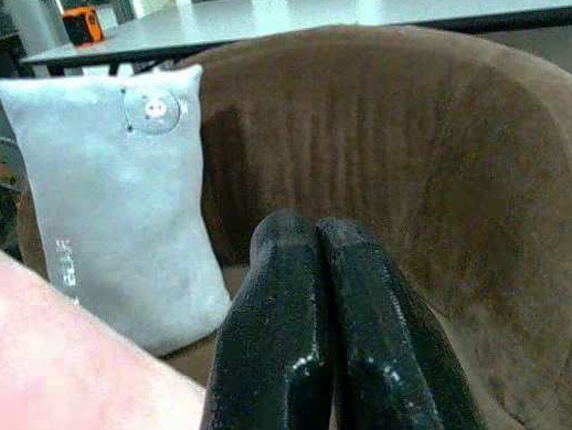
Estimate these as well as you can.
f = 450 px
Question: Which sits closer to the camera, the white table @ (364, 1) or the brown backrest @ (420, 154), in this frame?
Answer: The brown backrest

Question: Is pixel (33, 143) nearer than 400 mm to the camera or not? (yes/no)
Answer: No

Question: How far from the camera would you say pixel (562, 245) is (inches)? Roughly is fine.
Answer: 17 in

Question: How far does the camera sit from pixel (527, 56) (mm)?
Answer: 569 mm

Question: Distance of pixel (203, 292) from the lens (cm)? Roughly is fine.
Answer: 63 cm

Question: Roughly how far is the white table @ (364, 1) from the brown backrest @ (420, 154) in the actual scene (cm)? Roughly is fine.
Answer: 54 cm

